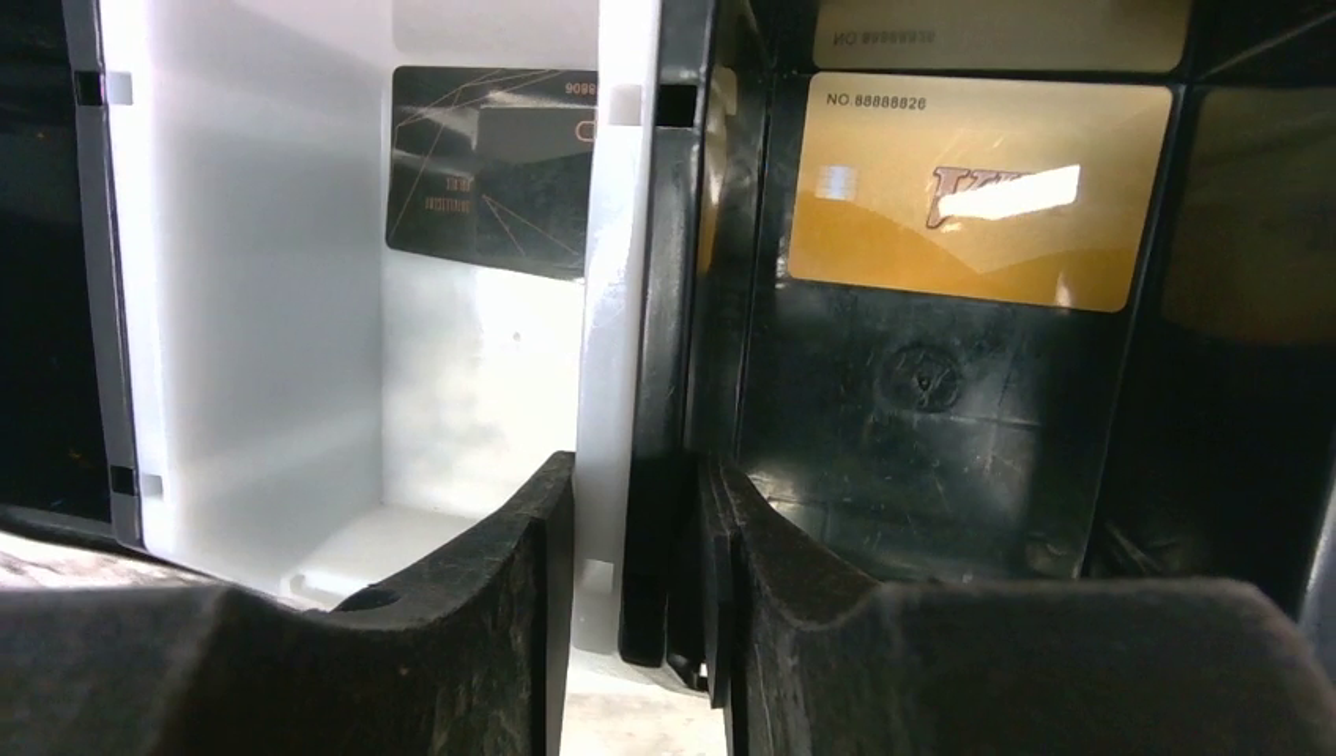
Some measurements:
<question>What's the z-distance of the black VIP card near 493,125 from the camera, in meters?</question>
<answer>approx. 0.207 meters</answer>
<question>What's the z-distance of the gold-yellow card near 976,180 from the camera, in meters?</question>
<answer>approx. 0.185 meters</answer>
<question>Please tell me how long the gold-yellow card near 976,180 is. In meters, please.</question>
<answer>approx. 0.090 meters</answer>
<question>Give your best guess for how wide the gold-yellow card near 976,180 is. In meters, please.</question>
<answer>approx. 0.057 meters</answer>
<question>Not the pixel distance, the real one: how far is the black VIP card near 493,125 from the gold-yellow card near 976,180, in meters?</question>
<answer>approx. 0.141 meters</answer>
